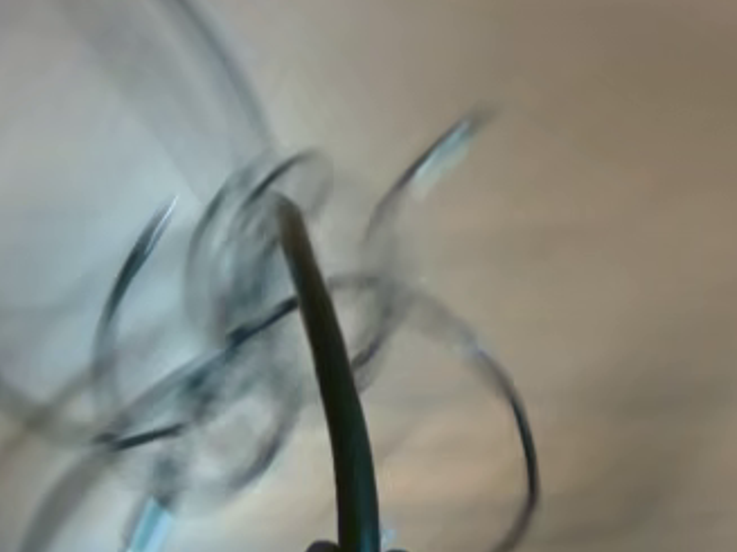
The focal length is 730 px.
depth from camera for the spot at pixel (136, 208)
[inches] Depth: 14.5 in.
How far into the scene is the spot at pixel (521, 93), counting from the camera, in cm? Looks like 47.0 cm.
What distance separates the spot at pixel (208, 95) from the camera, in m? It's about 0.388 m away.
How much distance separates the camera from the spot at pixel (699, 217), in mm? Roughly 525 mm from the viewpoint.
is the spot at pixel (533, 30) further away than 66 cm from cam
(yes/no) No
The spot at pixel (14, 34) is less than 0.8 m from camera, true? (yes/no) Yes
